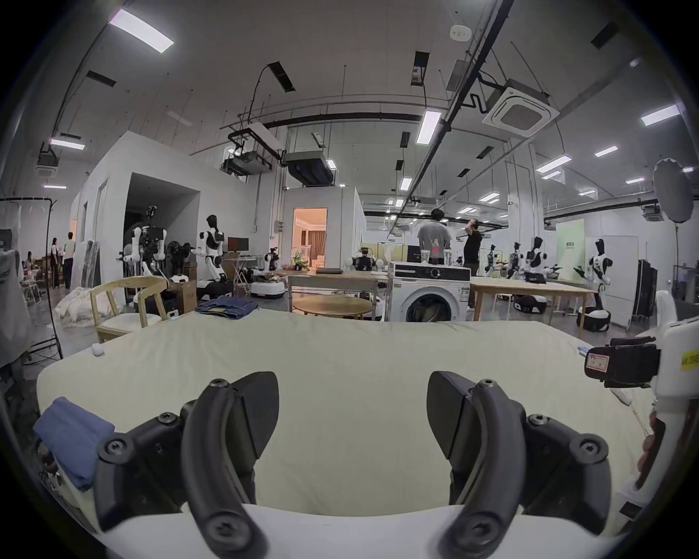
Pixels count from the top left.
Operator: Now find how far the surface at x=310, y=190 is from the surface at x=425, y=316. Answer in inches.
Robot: 237.5 inches
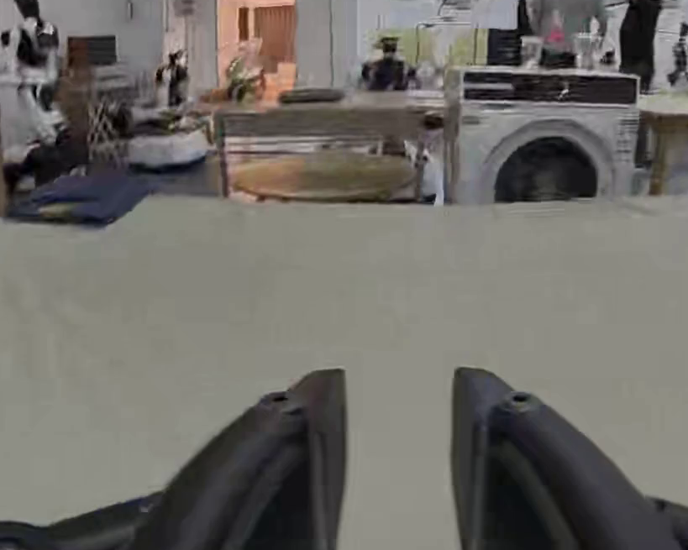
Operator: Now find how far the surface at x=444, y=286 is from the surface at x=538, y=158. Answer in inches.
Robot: 37.3 inches
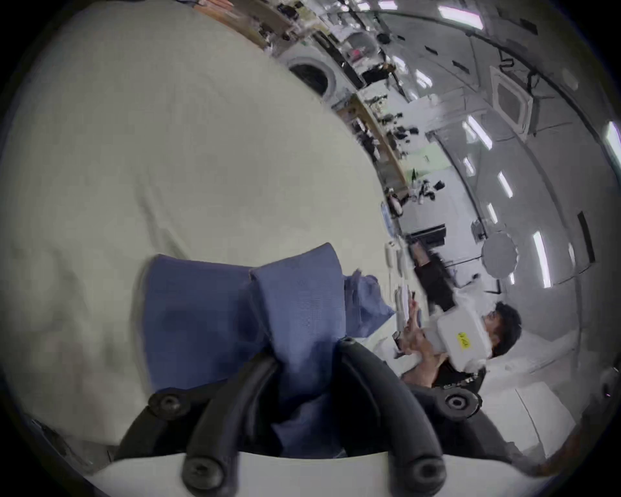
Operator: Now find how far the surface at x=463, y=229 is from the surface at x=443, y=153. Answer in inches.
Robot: 86.4 inches
